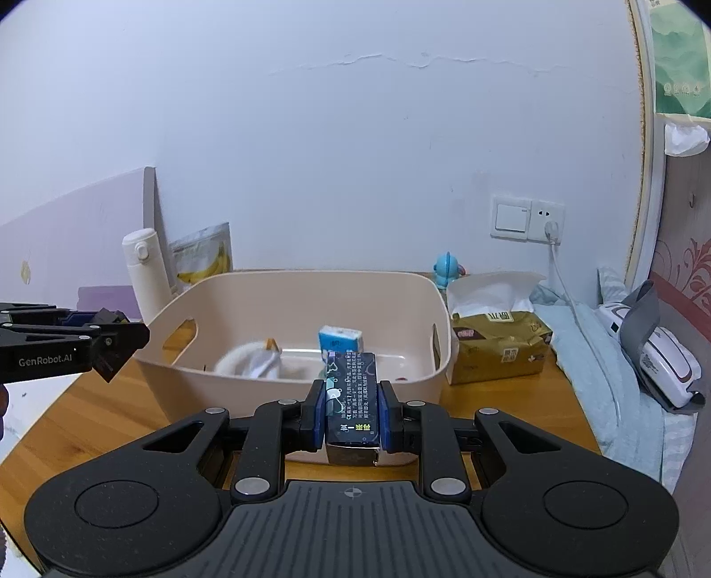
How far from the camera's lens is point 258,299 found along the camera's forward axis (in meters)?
0.430

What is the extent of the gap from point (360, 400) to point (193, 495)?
79mm

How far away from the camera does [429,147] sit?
0.587 meters

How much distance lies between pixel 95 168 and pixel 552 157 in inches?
46.33

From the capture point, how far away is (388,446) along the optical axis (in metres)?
0.096

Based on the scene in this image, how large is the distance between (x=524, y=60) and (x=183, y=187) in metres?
0.819

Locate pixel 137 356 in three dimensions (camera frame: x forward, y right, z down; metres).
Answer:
(0.274, -0.210, 0.042)

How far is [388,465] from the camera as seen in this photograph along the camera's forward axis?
0.934ft

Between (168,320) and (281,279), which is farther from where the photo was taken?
(281,279)

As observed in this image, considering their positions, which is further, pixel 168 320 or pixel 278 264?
pixel 278 264

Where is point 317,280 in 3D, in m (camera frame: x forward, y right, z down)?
(0.412, -0.045, -0.040)

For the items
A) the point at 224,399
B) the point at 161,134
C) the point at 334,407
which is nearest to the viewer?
the point at 334,407

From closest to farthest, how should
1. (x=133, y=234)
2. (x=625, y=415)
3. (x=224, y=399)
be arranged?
1. (x=224, y=399)
2. (x=625, y=415)
3. (x=133, y=234)

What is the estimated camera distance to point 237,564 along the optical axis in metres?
0.037

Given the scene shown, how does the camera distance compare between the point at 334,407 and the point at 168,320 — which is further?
the point at 168,320

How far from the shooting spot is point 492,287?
14.86 inches

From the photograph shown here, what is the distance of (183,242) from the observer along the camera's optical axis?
496mm

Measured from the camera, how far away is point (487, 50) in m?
0.463

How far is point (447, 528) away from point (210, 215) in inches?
31.75

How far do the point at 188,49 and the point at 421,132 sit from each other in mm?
582

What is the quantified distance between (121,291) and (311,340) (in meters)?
0.635

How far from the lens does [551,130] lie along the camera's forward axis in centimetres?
51.8

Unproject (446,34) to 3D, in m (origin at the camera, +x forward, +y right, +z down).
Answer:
(0.461, 0.185, -0.546)
